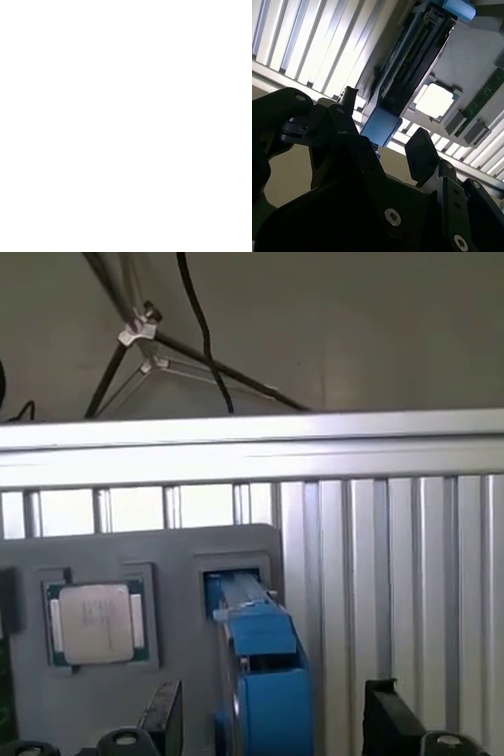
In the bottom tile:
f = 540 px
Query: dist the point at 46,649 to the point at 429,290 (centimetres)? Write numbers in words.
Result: One hundred fourteen centimetres.
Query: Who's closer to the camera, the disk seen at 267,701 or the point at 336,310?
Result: The disk seen at 267,701.
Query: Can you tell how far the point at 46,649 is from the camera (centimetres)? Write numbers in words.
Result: Twenty-eight centimetres.
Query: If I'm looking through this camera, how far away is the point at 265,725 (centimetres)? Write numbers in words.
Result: Fifteen centimetres.
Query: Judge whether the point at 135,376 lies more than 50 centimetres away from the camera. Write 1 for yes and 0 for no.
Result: 1
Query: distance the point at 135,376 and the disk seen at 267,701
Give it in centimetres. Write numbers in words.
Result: One hundred two centimetres.
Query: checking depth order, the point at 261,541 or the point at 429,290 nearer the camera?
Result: The point at 261,541.
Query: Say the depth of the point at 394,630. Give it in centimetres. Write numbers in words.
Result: Thirty-one centimetres.
